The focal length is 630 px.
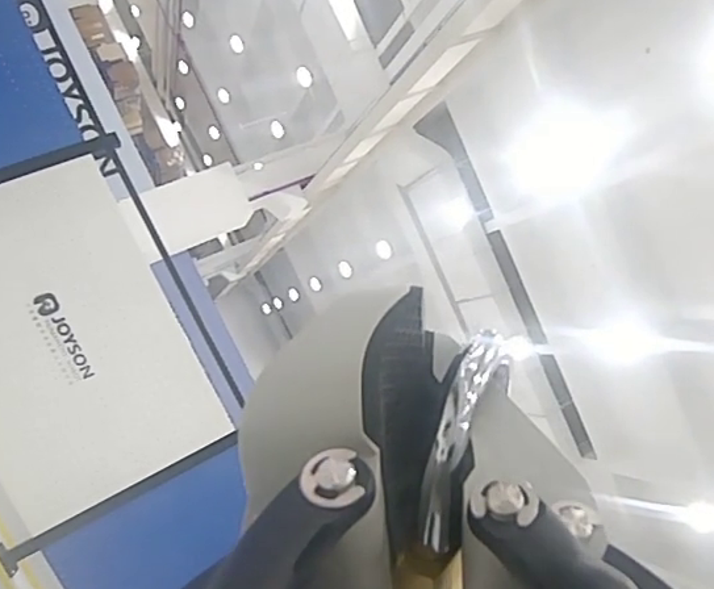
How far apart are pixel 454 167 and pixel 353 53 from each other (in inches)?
74.00

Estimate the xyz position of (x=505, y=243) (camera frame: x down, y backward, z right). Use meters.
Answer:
(-0.672, -8.213, 1.957)

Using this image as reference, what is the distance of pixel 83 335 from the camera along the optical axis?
2858 millimetres

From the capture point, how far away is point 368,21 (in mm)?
8004

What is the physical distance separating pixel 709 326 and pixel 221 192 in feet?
22.14

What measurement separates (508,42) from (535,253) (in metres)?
2.49

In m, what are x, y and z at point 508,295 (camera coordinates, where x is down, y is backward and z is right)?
(0.002, -8.358, 2.037)

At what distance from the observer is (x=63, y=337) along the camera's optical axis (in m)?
2.84

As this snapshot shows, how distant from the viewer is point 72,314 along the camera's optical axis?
285.2cm

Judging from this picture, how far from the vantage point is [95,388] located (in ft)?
9.40

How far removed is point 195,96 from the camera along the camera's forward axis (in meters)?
10.82

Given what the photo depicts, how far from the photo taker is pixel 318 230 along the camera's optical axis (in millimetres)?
11153

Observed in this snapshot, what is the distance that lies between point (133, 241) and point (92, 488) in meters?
1.10

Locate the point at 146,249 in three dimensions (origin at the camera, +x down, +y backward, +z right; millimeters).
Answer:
(-205, -3070, -966)

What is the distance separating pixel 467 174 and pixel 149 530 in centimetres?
628.9

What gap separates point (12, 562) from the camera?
271.0 cm

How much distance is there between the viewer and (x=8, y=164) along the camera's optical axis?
2.83 m
